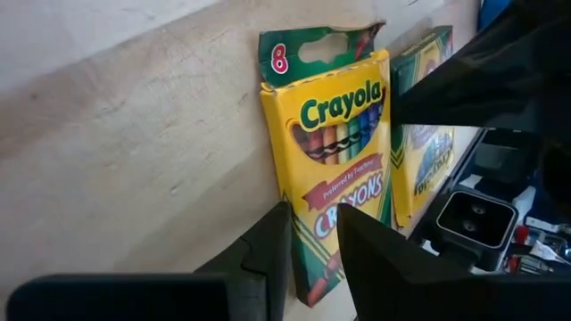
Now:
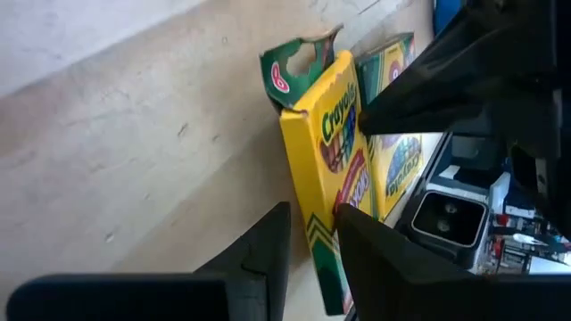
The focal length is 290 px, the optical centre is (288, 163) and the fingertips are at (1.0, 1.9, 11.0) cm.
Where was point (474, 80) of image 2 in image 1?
[522, 75]
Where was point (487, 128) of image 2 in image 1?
[531, 126]
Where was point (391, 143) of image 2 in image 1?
[422, 142]
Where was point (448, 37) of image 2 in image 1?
[497, 29]
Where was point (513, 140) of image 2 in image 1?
[556, 141]
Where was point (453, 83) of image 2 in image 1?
[500, 75]
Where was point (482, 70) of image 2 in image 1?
[533, 64]
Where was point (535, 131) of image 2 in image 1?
out of view
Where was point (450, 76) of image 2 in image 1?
[499, 66]
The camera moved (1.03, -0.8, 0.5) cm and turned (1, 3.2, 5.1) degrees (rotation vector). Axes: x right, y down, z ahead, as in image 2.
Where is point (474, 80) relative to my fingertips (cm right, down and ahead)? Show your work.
Same point in image 1: (522, 75)
Lens distortion: small, but there's too little parallax to triangulate reliably
Depth by eye: about 12.5 cm
Right of the camera = (x - centre x) * depth / focal length = (474 - 288) * 12.5 / 290 = 8.0 cm
Down from the camera = (y - centre y) * depth / focal length = (80 - 163) * 12.5 / 290 = -3.6 cm
From the fingertips = (right, down, depth) - fingertips = (8.0, -3.6, 12.5) - (1.0, 1.9, 11.0) = (7.0, -5.5, 1.5) cm
Between the fingers? no
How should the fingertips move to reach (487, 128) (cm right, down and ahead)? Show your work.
Same point in image 1: (531, 126)
Lens distortion: small
Without the rotation = (531, 126) rotated by (-1, -3.2, -5.1) degrees = (500, 113)
Parallax in y = 113 - 128 = -15 px
Pixels from centre = 113 - 163 = -50 px
Depth = (focal length * move down - pixels from centre * move ahead) / parallax = (290 * (-0.8) - (-50) * 0.5) / (-15) = (-232 - (-25)) / (-15) = -207 / (-15) = 13.8 cm
Right of the camera = (x - centre x) * depth / focal length = (487 - 288) * 13.8 / 290 = 9.5 cm
Down from the camera = (y - centre y) * depth / focal length = (128 - 163) * 13.8 / 290 = -1.7 cm
From the fingertips = (right, down, depth) - fingertips = (9.5, -1.7, 13.8) - (1.0, 1.9, 11.0) = (8.5, -3.6, 2.8) cm
Between the fingers? no
